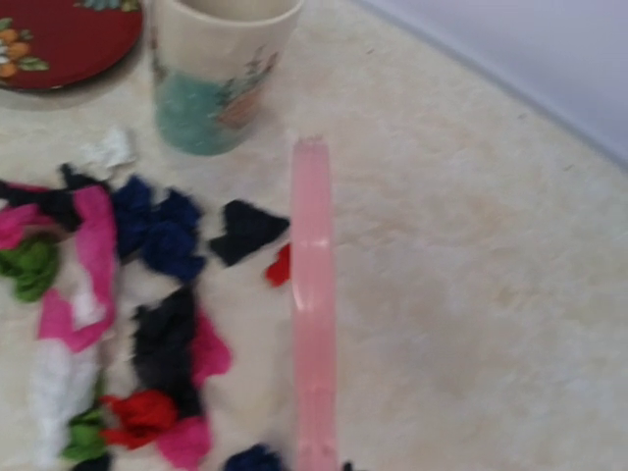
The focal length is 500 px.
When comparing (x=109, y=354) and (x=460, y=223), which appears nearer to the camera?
(x=109, y=354)

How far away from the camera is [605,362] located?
398 millimetres

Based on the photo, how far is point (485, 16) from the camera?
0.49 m

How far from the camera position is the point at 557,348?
0.39 metres

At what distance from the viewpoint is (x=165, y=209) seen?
0.32m

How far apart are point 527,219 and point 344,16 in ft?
0.89

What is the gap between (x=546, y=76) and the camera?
513 mm

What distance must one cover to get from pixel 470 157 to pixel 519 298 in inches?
5.44

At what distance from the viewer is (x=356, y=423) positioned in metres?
0.32

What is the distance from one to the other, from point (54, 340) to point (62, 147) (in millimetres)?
152

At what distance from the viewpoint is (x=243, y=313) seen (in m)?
0.33

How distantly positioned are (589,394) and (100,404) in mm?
375

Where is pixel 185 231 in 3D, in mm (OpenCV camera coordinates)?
(-79, -3, 317)

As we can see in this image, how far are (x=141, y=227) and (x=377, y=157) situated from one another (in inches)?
8.03

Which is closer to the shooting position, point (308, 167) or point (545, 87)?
point (308, 167)

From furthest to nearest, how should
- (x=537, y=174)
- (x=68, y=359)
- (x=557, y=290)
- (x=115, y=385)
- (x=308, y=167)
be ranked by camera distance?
1. (x=537, y=174)
2. (x=557, y=290)
3. (x=115, y=385)
4. (x=68, y=359)
5. (x=308, y=167)

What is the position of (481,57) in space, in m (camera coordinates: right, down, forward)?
(0.193, -0.200, 0.526)

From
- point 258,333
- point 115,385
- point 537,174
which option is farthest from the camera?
point 537,174

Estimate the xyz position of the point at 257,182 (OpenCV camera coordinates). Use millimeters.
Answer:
(-38, -40, 371)

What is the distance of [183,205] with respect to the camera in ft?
1.06

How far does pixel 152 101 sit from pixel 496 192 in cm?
30.8

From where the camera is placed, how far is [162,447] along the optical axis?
10.49 inches

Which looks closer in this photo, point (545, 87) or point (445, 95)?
point (445, 95)
